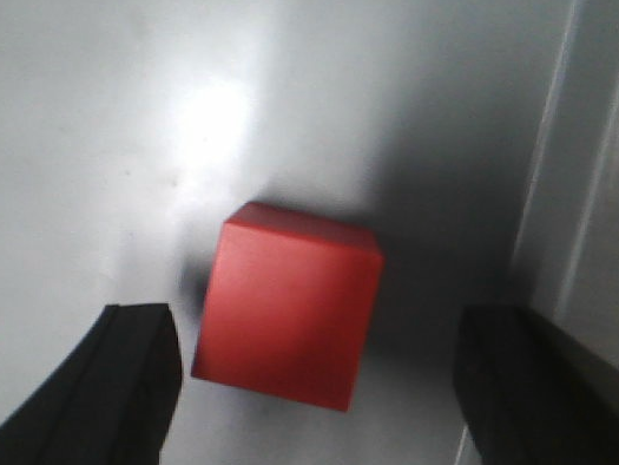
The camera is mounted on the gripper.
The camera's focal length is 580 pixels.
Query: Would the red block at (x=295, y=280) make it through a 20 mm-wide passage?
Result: No
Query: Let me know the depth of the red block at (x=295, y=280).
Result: About 127 mm
